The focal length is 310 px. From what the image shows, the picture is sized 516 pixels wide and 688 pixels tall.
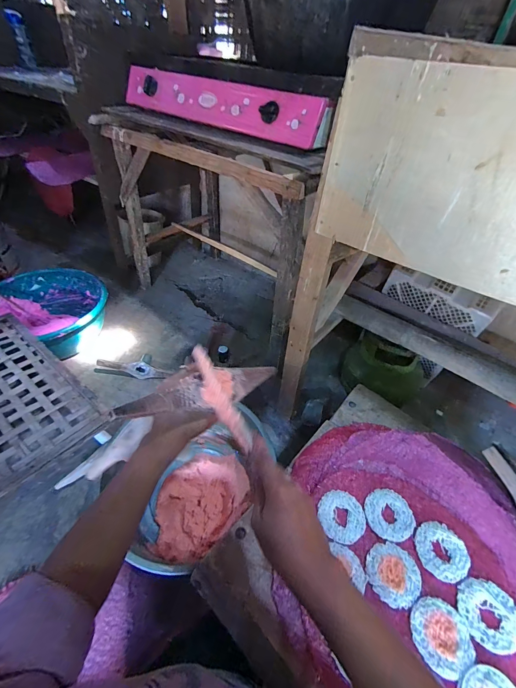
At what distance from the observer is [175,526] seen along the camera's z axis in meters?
0.765

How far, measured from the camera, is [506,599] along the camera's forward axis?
46.1cm

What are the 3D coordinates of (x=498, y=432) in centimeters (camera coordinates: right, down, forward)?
(85.3, 31.2, 110.1)

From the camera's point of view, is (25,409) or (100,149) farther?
(100,149)

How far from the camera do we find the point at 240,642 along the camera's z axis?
43.6cm

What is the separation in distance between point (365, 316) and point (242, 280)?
92.5cm

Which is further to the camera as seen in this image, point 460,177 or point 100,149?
point 100,149

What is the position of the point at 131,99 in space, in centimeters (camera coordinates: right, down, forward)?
(-40.6, -78.4, 99.4)

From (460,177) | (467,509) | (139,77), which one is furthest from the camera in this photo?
(139,77)

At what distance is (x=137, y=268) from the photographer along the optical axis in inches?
57.73

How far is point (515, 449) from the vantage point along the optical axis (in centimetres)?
105.3

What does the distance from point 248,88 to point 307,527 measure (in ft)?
3.126

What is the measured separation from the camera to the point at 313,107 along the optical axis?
0.707 meters

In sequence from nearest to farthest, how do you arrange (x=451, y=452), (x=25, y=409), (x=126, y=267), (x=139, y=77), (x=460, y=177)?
(x=460, y=177) → (x=451, y=452) → (x=25, y=409) → (x=139, y=77) → (x=126, y=267)

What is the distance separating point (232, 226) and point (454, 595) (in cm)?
163.1

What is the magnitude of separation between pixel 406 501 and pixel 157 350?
0.984 m

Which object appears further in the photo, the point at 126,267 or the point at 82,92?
the point at 126,267

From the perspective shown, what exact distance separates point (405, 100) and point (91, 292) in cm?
133.2

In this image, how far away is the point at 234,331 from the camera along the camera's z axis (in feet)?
4.508

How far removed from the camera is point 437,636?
43.3 cm

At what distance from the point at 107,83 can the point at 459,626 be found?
1.678 metres

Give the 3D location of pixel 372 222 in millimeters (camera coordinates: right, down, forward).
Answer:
(202, -214, 546)

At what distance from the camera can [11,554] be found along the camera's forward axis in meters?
0.756
